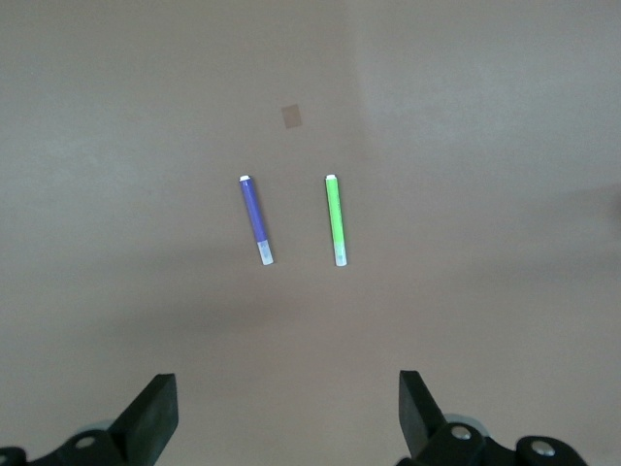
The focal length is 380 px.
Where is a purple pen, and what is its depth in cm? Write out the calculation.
Position in the image: (246, 183)
Edges: (244, 175), (268, 263)
Apparent size = √((268 - 244)² + (263 - 175)²) = 91 px
Real size ≈ 13.3 cm
Distance from the camera = focal length · real size / apparent size = 380 · 13.3 / 91 = 55.5 cm
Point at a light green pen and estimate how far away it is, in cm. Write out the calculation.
Position in the image: (331, 180)
Edges: (330, 174), (341, 265)
Apparent size = √((341 - 330)² + (265 - 174)²) = 92 px
Real size ≈ 13.3 cm
Distance from the camera = focal length · real size / apparent size = 380 · 13.3 / 92 = 54.9 cm
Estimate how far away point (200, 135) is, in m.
0.54
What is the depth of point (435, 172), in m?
0.54
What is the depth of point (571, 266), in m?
0.55
